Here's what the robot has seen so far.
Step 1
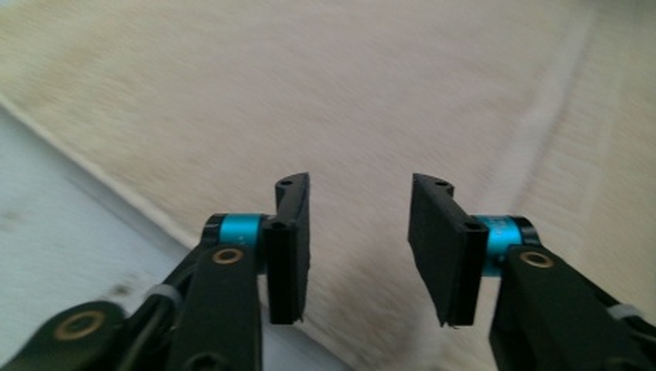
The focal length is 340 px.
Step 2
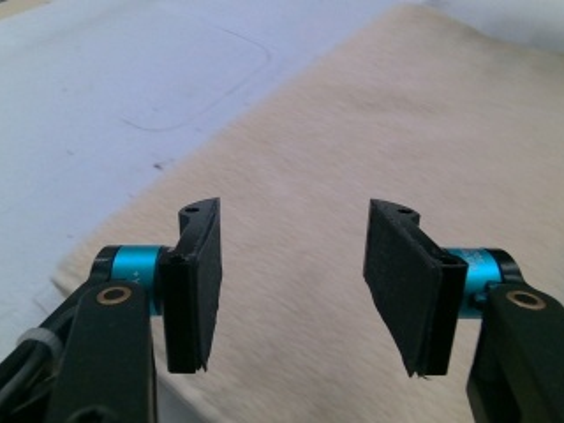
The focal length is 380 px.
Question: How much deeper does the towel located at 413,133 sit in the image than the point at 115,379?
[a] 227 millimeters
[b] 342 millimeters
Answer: a

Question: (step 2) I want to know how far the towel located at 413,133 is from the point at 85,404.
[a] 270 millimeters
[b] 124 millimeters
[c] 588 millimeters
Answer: a

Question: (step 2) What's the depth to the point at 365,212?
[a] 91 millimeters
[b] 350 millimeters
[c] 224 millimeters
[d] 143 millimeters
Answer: c

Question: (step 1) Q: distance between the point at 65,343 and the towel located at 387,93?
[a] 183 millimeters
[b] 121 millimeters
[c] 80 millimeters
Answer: a

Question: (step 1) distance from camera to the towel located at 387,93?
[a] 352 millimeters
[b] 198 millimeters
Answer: b

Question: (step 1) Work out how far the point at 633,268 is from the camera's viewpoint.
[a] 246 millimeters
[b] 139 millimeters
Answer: b

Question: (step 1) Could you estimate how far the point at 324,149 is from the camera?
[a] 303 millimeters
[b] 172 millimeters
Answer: b

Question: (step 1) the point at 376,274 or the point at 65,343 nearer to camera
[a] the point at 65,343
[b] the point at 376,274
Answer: a

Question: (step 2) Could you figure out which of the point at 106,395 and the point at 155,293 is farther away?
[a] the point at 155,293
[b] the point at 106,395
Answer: a

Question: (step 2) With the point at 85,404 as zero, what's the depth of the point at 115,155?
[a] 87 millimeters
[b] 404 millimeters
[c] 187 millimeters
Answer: c

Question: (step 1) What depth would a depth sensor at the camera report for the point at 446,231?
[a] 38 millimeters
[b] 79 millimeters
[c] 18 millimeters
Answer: b

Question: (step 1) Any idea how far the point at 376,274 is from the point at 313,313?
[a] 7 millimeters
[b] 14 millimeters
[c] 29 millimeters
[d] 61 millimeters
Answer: c

